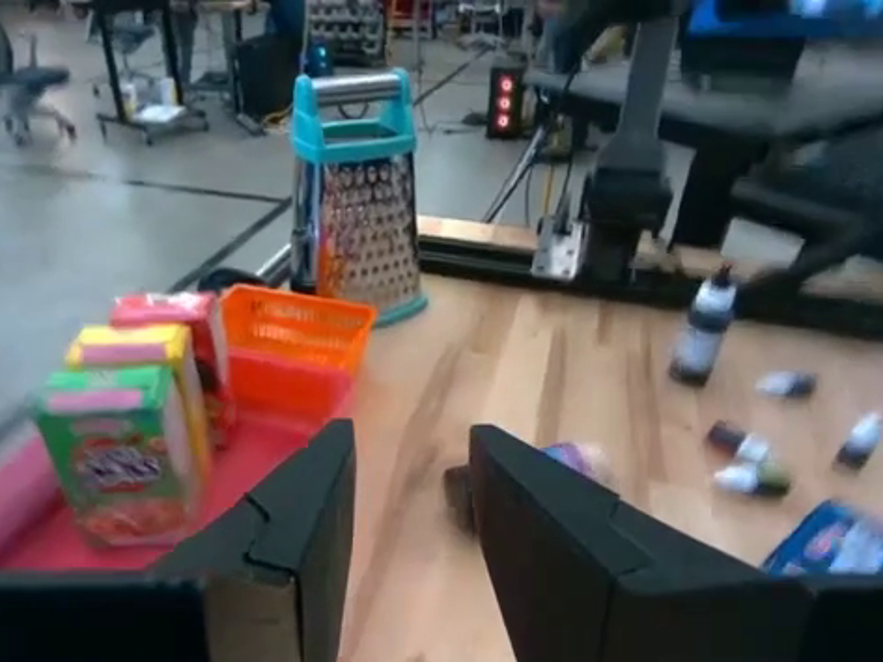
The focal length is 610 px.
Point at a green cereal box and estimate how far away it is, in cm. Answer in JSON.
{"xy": [111, 418], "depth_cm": 34.7}
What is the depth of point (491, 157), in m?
3.832
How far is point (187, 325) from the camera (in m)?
0.426
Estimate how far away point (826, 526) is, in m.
0.375
